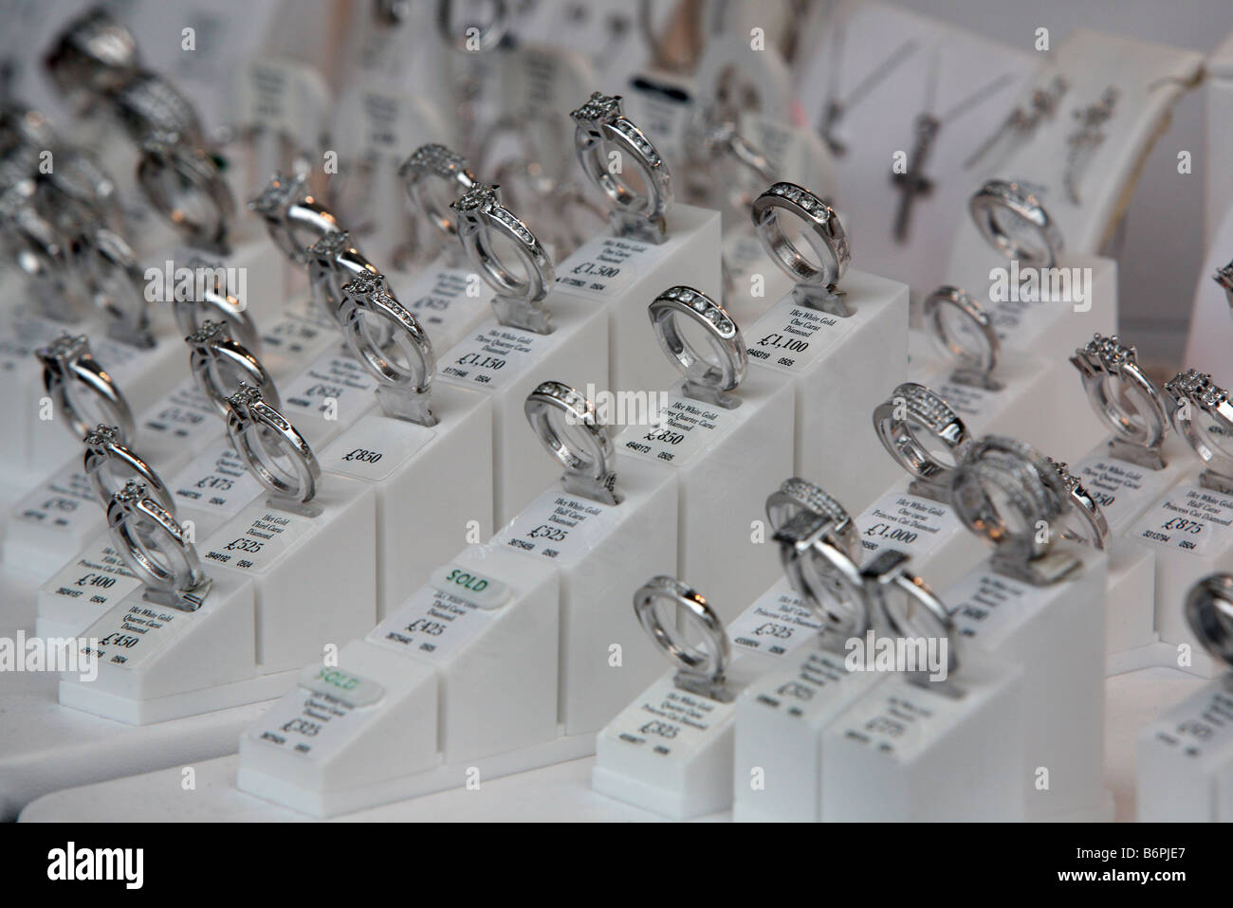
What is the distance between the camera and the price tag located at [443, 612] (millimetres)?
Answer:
approx. 455 mm
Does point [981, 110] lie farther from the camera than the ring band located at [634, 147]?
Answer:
yes
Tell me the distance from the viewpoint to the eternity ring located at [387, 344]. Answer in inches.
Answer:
approx. 19.5 in
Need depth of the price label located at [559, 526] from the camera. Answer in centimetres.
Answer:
approx. 46.1 cm
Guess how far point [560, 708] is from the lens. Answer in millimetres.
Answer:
approx. 464 mm
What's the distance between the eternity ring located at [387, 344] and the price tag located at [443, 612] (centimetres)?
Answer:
approx. 5.8 cm
